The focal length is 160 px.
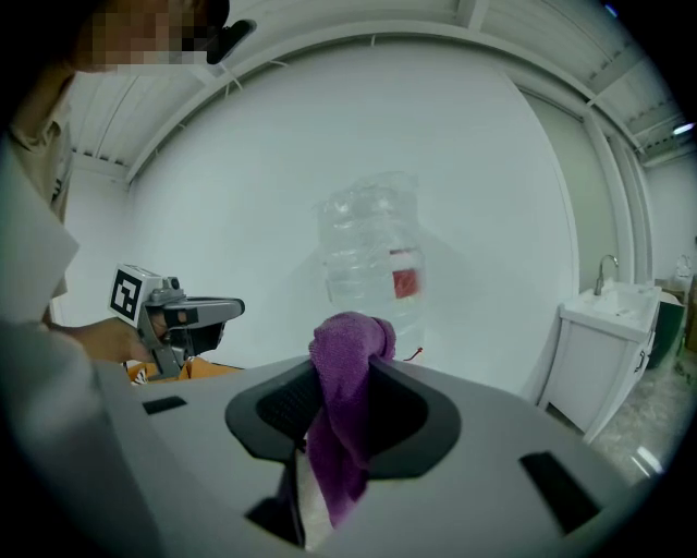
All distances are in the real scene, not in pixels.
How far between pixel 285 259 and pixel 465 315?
839 millimetres

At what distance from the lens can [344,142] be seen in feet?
2.132

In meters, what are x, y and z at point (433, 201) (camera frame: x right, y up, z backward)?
(0.351, 0.315, -0.612)

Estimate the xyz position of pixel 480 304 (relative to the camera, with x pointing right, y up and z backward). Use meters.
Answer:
(0.573, -0.126, -0.605)

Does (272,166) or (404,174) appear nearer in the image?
(404,174)

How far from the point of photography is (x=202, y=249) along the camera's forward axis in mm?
806

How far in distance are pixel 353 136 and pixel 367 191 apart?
0.558 m

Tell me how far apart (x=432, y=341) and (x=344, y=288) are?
521 mm

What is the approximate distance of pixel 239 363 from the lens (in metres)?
0.809

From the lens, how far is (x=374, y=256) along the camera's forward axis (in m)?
0.343

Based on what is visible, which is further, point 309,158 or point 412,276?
point 309,158

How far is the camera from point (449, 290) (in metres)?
0.623

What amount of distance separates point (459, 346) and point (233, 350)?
1203 millimetres

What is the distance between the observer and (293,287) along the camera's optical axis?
72.5 cm

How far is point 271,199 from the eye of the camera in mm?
717

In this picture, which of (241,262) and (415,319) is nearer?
(415,319)

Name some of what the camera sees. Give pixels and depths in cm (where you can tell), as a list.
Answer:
- purple cloth (340, 410)
- bottle (374, 256): 34.3 cm

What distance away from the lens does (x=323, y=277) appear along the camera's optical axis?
2.300ft
